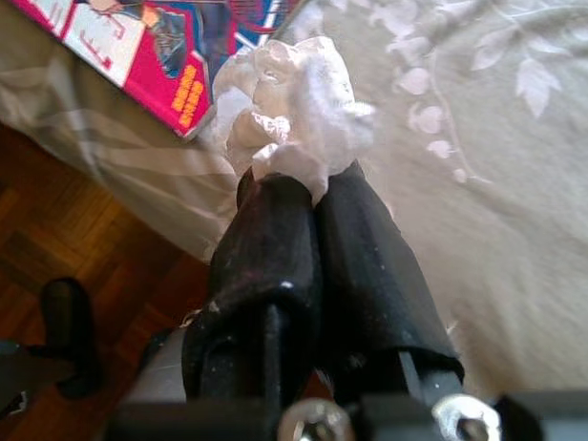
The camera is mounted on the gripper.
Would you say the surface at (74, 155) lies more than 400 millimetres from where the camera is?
no
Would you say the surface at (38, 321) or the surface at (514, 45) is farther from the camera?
the surface at (38, 321)
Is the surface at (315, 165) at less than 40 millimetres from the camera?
no
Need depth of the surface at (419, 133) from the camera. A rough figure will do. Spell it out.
two hundred fifty-six millimetres
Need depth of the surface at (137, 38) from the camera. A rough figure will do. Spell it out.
two hundred twenty-six millimetres
